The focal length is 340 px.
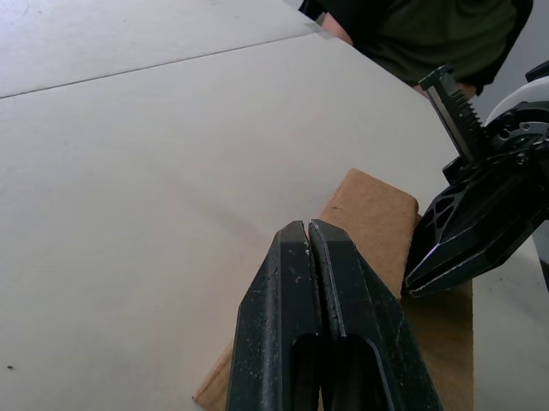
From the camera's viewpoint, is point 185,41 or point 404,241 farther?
point 185,41

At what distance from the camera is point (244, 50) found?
364 millimetres

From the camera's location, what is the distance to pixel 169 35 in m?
0.314

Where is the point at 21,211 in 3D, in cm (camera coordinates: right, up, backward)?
(-10.8, -0.3, -14.3)

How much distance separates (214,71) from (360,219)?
23.7 cm

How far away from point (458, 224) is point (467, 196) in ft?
0.043

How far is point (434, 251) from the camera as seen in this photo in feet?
0.375

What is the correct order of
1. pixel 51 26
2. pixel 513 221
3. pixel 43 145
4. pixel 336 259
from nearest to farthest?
pixel 336 259 → pixel 513 221 → pixel 43 145 → pixel 51 26

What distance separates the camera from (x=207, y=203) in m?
0.190

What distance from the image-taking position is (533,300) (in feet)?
0.879

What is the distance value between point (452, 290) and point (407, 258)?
0.029 m

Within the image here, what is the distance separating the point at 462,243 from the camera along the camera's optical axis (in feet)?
0.374

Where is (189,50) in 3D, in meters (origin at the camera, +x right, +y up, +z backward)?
(-0.079, 0.144, -0.313)

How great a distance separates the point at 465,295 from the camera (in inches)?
5.23

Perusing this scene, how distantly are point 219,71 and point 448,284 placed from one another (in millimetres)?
270

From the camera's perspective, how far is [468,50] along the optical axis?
82.2 cm

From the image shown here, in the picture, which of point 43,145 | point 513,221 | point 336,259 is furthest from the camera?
point 43,145

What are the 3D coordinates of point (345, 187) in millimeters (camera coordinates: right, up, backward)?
(30, 7, -143)

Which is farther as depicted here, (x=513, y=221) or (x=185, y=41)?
(x=185, y=41)

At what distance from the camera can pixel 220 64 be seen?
320 mm

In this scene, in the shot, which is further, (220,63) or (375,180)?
(220,63)

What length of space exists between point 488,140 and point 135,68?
0.786 ft

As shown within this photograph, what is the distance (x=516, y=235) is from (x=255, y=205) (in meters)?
0.132
